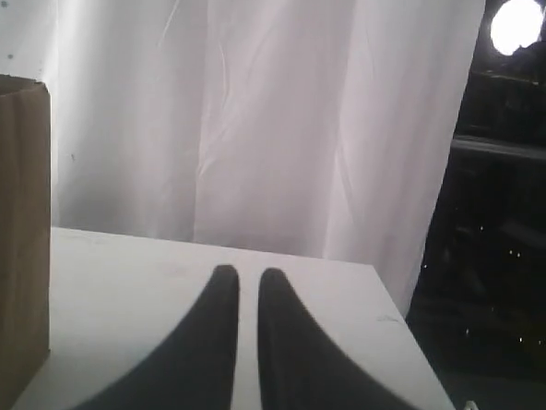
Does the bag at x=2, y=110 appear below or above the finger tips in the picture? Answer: above
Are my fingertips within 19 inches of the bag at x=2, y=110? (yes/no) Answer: yes
